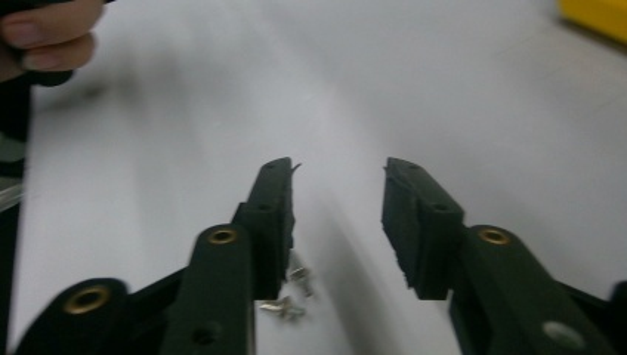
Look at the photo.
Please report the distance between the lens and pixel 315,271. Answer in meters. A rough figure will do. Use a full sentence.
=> Relative to the camera, pixel 315,271 sits at a depth of 0.13 metres.
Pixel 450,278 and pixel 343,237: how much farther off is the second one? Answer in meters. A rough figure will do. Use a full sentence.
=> From the camera, pixel 343,237 is more distant than pixel 450,278 by 0.06 metres.
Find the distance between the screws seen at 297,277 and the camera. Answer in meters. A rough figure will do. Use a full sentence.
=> The distance from the camera to the screws seen at 297,277 is 0.13 metres.
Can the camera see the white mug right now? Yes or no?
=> no
